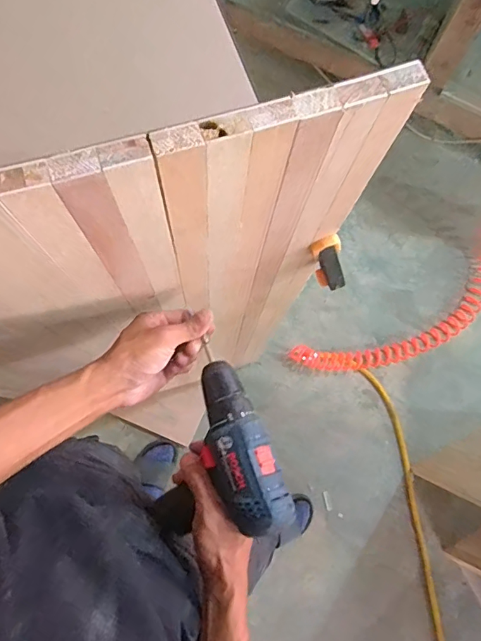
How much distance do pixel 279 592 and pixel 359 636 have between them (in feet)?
0.771

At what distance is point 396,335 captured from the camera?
4.709ft

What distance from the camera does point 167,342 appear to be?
1.486ft

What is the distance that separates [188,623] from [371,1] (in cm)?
167.4

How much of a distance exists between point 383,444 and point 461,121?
1028mm

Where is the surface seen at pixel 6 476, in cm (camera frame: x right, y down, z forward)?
(-19.7, 13.1, 38.5)

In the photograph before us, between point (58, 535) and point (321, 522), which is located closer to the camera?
point (58, 535)

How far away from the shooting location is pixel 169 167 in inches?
10.92

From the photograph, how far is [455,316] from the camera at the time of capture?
4.771 feet

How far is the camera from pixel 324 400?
141.1 cm

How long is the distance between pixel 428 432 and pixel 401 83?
1.256m

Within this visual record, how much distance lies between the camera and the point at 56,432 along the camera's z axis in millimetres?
404

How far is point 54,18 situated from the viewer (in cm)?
67.4

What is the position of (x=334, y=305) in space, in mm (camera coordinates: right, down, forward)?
(273, -43, 1328)

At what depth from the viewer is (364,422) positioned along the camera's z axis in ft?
4.527

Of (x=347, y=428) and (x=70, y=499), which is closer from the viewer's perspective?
(x=70, y=499)

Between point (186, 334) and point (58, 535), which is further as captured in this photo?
point (186, 334)

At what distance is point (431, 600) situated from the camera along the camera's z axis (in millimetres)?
1223

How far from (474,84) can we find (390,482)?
121.7 cm

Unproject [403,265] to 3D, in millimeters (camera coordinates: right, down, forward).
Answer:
(509, -173, 1428)

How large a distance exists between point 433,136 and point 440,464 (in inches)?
41.47

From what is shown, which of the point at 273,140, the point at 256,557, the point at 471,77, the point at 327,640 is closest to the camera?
the point at 273,140

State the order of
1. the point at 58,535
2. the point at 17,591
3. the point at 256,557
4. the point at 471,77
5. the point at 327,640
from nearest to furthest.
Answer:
the point at 17,591 < the point at 58,535 < the point at 256,557 < the point at 327,640 < the point at 471,77
